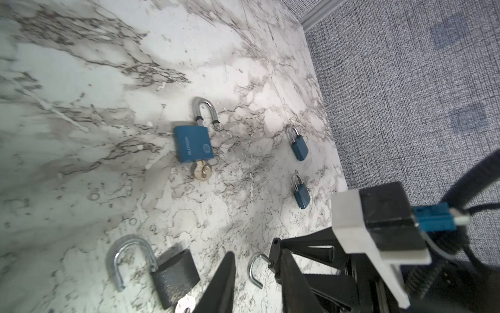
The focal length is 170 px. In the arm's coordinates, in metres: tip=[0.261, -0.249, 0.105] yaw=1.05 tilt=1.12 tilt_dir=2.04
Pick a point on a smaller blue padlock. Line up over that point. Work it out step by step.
Smaller blue padlock: pixel (302, 198)
Spot straight below the gripper: (175, 253)
Gap right in the picture ≈ 0.230 m
Gap up in the picture ≈ 0.074 m
Picture right, in the arm's axes = (cos(yaw), sin(yaw)) = (cos(1.05), sin(1.05)) = (0.498, 0.867)
Picture up, in the arm's axes = (-sin(yaw), cos(yaw)) = (-0.867, 0.498)
Move = gap right × picture right + gap up × picture up = 0.230 × (0.498, 0.867) + 0.074 × (-0.867, 0.498) = (0.050, 0.236) m
Goal = tip + move = (0.261, -0.249) + (0.050, 0.236) = (0.311, -0.013) m
Length of the move = √(0.050² + 0.236²) = 0.241 m
Already lined up (within 0.02 m)? 0.241 ≥ 0.02, so no
